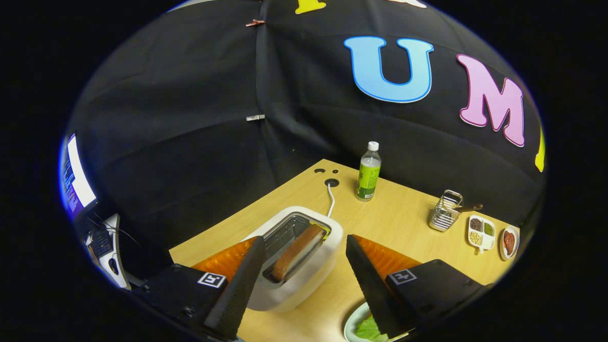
Prompt: what depth is the white toaster at pixel x=302, y=268 at
Tell me briefly.
Response: Approximately 185 mm.

Prompt: what depth is the spot at pixel x=229, y=286 at
Tell me briefly.
Response: Approximately 62 mm.

Prompt: what depth is the spot at pixel x=403, y=107 at
Tell me briefly.
Response: Approximately 487 mm.

Prompt: what depth is the spot at pixel x=206, y=114 at
Tell me briefly.
Response: Approximately 610 mm.

